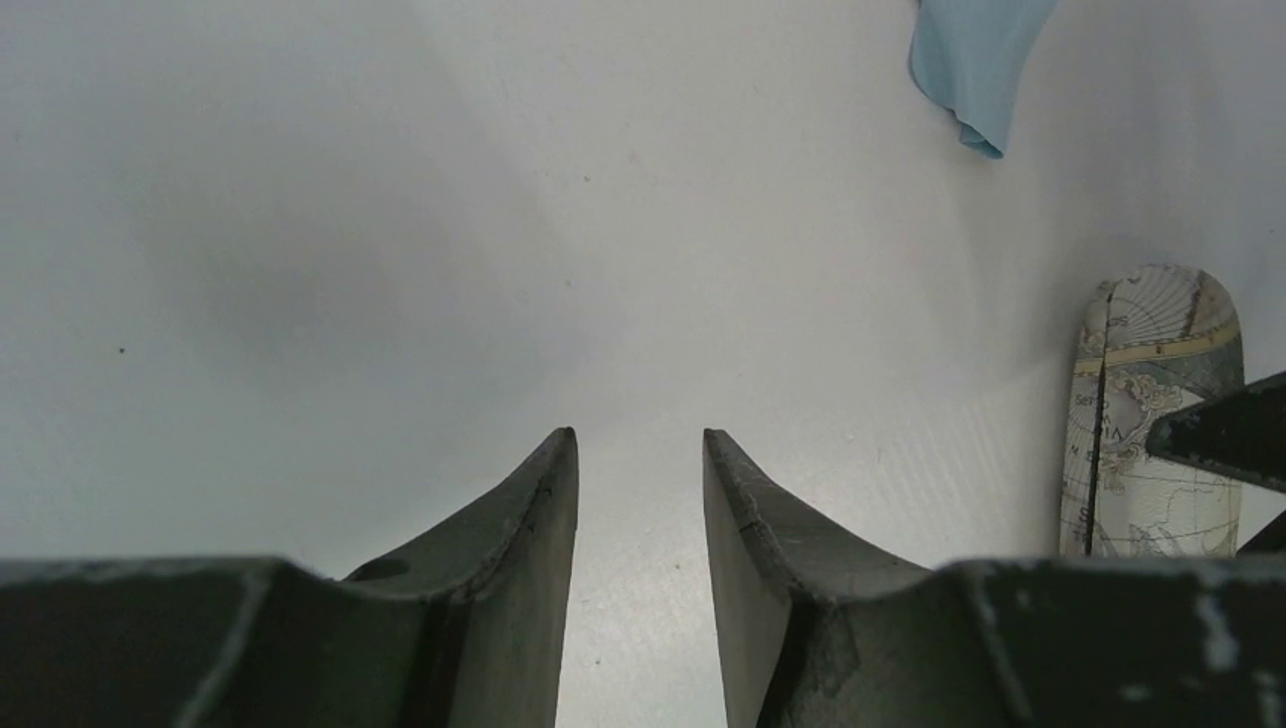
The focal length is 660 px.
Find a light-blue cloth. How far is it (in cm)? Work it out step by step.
Location: (975, 34)
Endpoints: (913, 41), (1018, 77)
Apparent size = sqrt((1018 - 913)^2 + (77 - 41)^2) = 111 px
True size: about 4.1 cm
Distance from the camera = focal length * true size / apparent size = 660 * 4.1 / 111 = 24.4 cm
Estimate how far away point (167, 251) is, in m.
0.165
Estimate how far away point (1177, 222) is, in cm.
28.6
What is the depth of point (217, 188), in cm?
16.8
